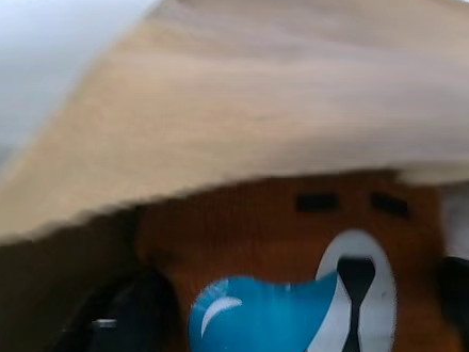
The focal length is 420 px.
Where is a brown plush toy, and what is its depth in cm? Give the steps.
Location: (314, 341)
Edge pixels: (179, 326), (438, 301)
Span in the image = sqrt((438 - 179)**2 + (326 - 301)**2) = 260 px
Real span ~ 5.9 cm
Distance from the camera = focal length * real span / span in the image = 420 * 5.9 / 260 = 9.5 cm
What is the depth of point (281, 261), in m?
0.091
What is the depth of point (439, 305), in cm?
9.8
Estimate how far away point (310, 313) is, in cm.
8.9
